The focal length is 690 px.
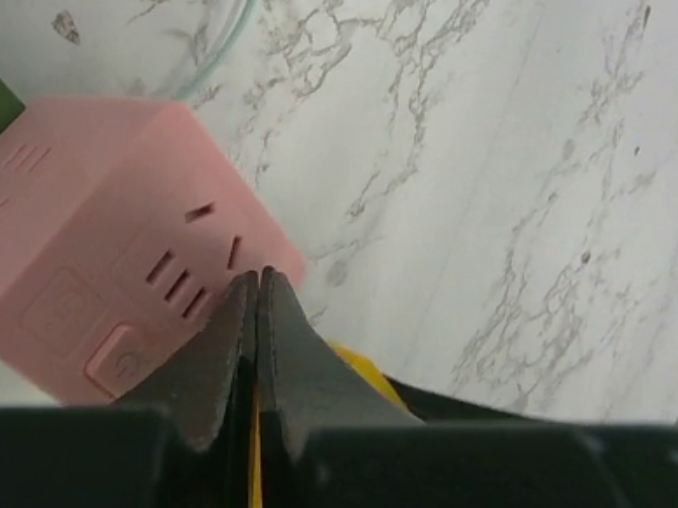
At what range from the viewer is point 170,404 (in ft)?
0.264

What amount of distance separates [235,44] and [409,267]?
16.0 centimetres

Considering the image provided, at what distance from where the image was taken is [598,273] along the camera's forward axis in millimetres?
520

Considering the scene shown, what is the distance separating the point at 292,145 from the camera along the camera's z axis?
275mm

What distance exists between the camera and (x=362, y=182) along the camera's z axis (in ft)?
1.021

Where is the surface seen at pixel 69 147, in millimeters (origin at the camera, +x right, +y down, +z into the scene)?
(-56, -22, 135)

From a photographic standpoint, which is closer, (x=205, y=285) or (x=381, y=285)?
(x=205, y=285)

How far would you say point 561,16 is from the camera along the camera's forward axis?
1.251 feet

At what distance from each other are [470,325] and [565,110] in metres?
0.139

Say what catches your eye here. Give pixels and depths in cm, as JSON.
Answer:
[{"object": "marble table", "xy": [479, 46], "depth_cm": 33.9}]

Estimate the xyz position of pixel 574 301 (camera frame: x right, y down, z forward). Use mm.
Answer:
(163, 32, 504)

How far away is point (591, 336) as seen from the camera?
0.546 metres

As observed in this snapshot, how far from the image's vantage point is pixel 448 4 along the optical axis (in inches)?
12.33

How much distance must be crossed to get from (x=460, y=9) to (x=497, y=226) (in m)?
0.131

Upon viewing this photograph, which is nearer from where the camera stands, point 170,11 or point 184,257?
point 184,257

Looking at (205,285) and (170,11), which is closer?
(205,285)

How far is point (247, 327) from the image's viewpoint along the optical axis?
11.3 centimetres

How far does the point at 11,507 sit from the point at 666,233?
2.044ft
